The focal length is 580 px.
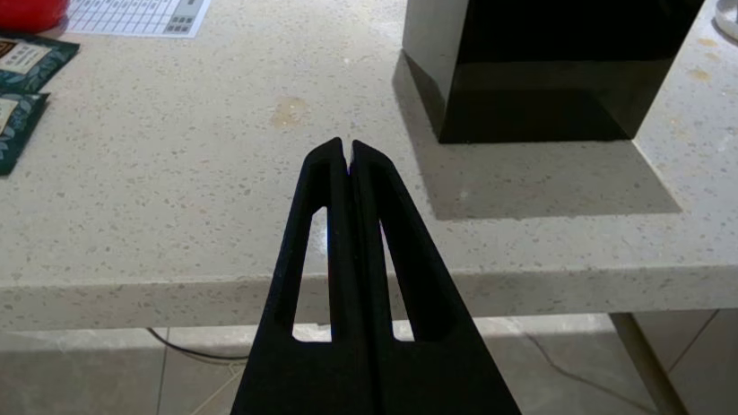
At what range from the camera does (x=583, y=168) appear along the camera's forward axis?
39.3 centimetres

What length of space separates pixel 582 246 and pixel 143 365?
1107mm

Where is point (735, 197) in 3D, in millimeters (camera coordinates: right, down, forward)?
(219, -6, 387)

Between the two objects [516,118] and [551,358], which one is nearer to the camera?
[516,118]

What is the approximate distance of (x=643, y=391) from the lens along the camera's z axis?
1.295m

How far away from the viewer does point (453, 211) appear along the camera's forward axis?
1.157 feet

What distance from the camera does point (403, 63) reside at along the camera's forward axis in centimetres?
47.5

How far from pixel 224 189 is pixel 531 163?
196mm

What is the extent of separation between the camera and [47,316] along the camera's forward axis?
299 mm

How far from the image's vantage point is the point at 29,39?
0.438 m

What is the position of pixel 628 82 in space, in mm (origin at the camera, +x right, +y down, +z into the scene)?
(157, -77, 384)

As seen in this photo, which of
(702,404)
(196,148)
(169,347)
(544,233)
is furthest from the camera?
(169,347)

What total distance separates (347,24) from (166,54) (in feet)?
0.530

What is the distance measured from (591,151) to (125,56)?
1.163 feet

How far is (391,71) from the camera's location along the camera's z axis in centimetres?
46.5

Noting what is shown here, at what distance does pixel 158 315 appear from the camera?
30.5 cm

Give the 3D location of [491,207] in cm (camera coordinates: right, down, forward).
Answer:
(6.9, 0.0, 35.9)

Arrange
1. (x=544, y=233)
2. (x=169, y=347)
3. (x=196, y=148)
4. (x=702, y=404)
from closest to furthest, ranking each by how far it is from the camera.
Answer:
(x=544, y=233), (x=196, y=148), (x=702, y=404), (x=169, y=347)

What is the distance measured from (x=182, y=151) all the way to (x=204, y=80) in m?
0.089

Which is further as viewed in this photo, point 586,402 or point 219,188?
point 586,402

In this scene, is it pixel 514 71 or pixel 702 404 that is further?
pixel 702 404

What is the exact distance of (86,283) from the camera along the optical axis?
0.288 m

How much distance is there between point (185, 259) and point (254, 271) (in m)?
0.038
